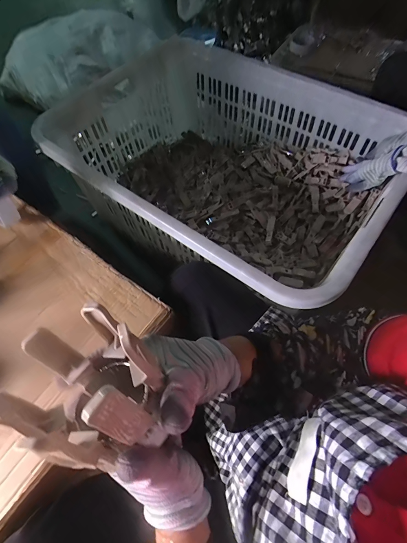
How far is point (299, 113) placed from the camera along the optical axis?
2.704 feet

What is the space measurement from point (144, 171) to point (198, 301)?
2.093 feet

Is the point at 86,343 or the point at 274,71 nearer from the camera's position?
the point at 86,343

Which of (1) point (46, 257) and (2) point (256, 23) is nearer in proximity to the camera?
(1) point (46, 257)

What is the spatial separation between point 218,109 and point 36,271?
2.581ft

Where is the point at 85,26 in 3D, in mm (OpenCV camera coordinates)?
(-517, -1075, 1304)

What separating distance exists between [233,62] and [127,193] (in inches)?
21.56

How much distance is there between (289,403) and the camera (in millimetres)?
314

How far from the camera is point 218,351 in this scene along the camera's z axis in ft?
0.901

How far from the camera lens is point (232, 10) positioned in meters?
1.534

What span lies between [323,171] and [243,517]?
799 millimetres

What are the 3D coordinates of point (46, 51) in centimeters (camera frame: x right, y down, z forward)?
(-69.4, -97.0, 131.3)

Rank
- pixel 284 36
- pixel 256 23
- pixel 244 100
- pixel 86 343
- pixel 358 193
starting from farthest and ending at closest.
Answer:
pixel 256 23, pixel 284 36, pixel 244 100, pixel 358 193, pixel 86 343

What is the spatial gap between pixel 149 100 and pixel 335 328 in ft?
3.044

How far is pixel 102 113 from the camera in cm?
84.4

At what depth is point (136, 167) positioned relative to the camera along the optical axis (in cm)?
101.4

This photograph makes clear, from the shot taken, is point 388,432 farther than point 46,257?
No

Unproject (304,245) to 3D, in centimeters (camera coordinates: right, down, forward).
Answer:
(25.3, -6.5, 73.2)

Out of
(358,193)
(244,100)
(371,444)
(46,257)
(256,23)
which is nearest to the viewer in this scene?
(371,444)

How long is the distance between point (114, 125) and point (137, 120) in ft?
0.317

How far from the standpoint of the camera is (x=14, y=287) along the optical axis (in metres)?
0.523

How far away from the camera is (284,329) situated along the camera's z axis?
0.324m

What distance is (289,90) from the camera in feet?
2.576
